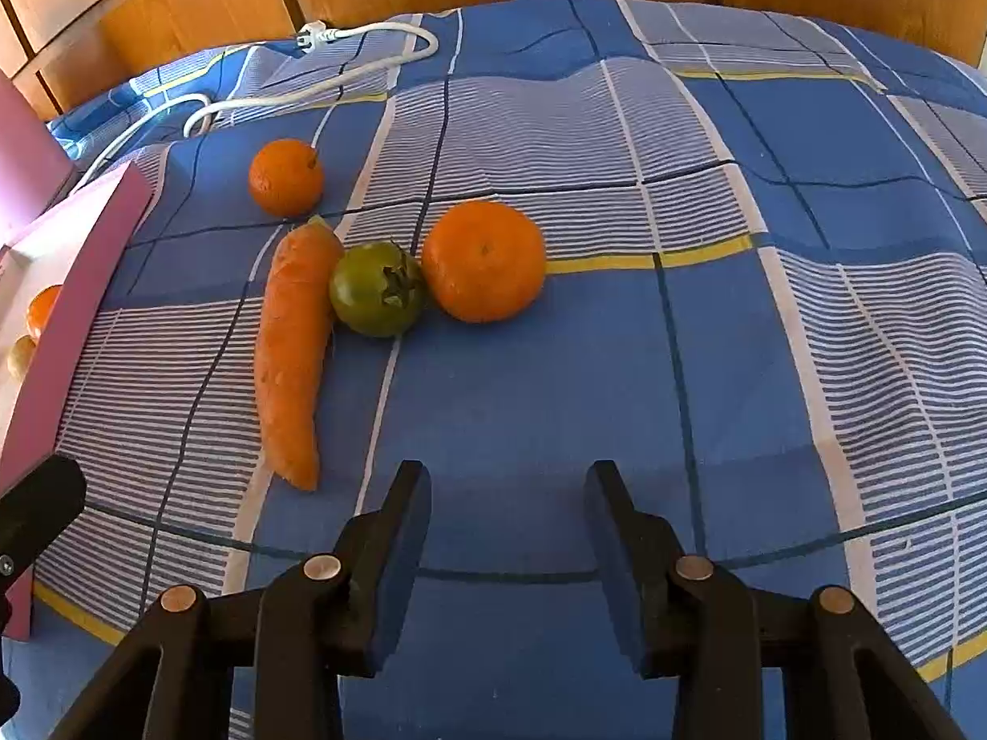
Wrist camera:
Would you be wrong to say the carrot is in neither the centre nor the right of the picture?

no

If this image were mirrored top-to-bottom, would the carrot then be to the right or left of the large orange mandarin near (483,254)?

left

